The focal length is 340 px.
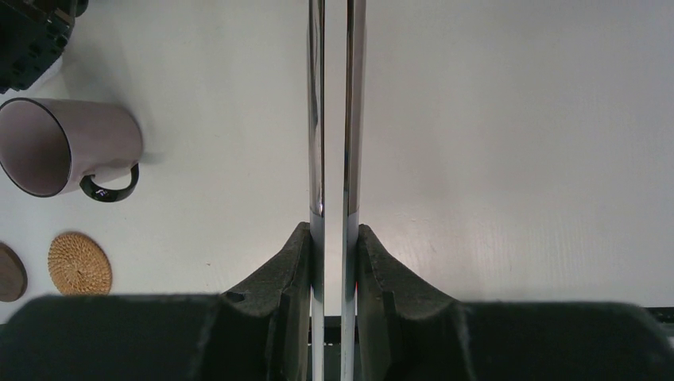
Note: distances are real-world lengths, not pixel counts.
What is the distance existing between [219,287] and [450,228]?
0.264 meters

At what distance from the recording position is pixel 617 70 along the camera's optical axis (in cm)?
25.6

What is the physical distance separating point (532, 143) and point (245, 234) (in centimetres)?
28.8

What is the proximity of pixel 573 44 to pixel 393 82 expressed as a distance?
138 millimetres

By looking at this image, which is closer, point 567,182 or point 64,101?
point 567,182

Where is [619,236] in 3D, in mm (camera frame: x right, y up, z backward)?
(232, -39, -281)

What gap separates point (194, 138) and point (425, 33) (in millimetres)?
247

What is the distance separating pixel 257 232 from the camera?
363 mm

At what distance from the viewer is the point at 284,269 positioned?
0.093 m

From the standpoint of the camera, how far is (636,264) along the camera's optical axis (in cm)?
28.3

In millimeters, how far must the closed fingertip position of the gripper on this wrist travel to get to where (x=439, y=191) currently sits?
184

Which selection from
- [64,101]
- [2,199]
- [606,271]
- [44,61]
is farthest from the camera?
[2,199]

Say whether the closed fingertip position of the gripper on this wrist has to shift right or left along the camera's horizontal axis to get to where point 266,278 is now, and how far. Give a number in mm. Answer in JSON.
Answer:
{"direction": "left", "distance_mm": 17}

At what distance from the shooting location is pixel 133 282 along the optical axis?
0.424m

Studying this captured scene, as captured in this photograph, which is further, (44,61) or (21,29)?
(44,61)

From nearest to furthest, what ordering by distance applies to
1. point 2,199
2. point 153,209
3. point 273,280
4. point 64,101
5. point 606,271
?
point 273,280, point 606,271, point 64,101, point 153,209, point 2,199

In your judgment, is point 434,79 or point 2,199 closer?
point 434,79

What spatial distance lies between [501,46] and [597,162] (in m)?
0.121

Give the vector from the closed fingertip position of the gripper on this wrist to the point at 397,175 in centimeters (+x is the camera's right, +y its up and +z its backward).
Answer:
(5.4, 3.1, -16.5)

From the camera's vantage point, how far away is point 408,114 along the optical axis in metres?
0.300

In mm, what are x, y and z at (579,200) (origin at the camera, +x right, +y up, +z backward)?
(199, -8, -282)

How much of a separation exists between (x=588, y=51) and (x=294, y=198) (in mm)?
275

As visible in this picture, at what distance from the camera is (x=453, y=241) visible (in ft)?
1.035

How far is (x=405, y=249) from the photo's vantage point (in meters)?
0.328

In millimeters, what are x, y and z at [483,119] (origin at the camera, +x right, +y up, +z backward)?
(120, 60, -286)

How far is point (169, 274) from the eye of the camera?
40.6 cm

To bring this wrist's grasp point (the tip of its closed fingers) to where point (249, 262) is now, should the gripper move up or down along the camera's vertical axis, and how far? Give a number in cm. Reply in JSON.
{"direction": "down", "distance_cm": 6.2}
